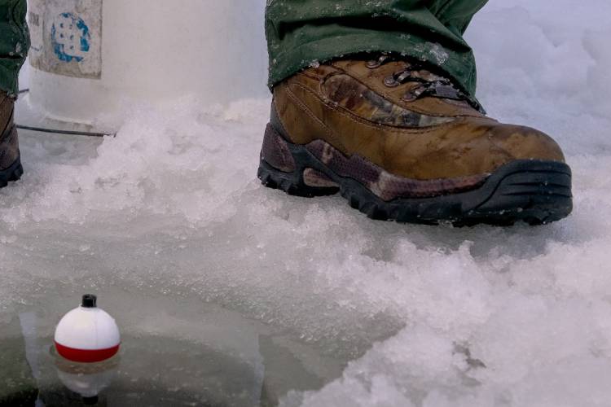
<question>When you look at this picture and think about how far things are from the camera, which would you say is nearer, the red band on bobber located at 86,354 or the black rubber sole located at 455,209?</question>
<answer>red band on bobber</answer>
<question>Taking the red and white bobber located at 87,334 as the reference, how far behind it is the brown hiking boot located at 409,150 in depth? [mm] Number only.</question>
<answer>204</answer>
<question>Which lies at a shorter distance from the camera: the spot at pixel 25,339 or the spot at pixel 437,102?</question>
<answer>spot at pixel 25,339</answer>
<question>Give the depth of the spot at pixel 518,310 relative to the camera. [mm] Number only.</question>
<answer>972</answer>
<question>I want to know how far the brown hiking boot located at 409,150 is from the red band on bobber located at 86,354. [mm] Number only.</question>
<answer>353</answer>
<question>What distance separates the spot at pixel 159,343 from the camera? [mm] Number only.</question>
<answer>969</answer>
